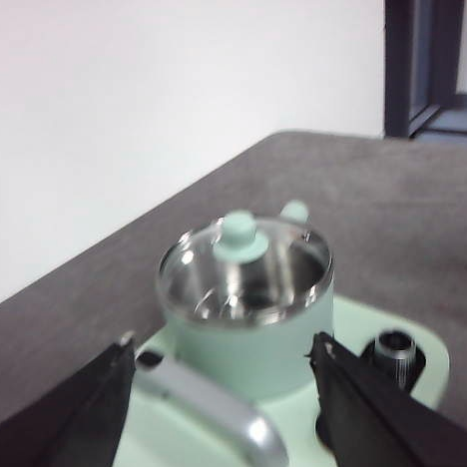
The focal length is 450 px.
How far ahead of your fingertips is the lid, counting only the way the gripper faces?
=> approx. 10.3 in
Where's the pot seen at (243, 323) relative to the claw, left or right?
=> right
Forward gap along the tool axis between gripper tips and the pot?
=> approx. 7.7 in
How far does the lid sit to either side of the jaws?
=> left: 0.1 in
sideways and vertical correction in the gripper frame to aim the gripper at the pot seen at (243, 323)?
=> right: 0.6 in, down: 4.3 in
